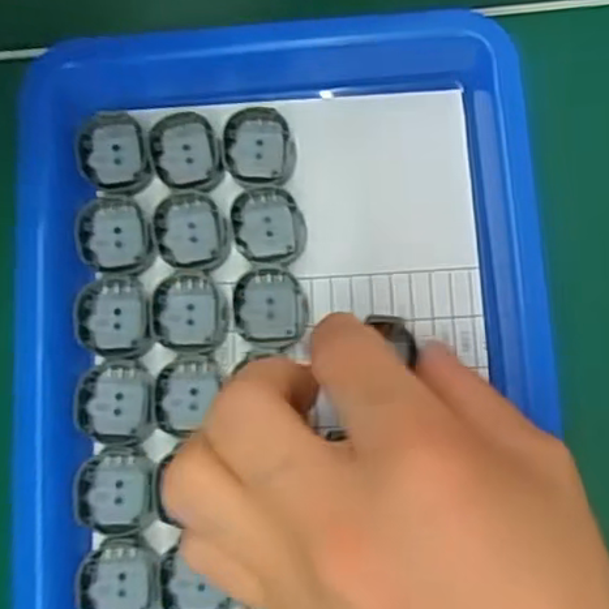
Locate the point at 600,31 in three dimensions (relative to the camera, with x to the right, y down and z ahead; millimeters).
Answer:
(116, -107, 300)

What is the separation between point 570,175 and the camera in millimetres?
307

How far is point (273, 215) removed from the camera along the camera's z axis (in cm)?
28.6

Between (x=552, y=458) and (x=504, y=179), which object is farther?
(x=504, y=179)

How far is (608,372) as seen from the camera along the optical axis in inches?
11.19

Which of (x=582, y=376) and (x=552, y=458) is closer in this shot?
(x=552, y=458)

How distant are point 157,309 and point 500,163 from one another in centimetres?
13.5

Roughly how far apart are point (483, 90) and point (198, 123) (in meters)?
0.106

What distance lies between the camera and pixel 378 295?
284 millimetres

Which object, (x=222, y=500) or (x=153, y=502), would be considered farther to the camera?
(x=153, y=502)

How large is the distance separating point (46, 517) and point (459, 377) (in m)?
0.150

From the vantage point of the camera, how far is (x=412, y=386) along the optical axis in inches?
7.49

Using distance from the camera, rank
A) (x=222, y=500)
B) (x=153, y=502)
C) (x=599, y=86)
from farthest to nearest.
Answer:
(x=599, y=86)
(x=153, y=502)
(x=222, y=500)

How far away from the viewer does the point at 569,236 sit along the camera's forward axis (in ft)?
1.003

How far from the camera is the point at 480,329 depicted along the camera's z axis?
10.87 inches

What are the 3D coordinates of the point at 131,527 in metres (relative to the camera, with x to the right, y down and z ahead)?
(-0.057, 0.074, 0.271)

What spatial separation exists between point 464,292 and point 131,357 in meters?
0.119

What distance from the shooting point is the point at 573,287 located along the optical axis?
300 millimetres

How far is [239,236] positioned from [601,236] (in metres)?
0.141

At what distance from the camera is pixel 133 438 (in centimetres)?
27.6

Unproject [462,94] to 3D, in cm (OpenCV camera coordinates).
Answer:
(5.9, -7.9, 29.4)

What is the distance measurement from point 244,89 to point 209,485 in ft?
0.537

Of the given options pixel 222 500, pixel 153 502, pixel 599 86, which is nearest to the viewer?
pixel 222 500
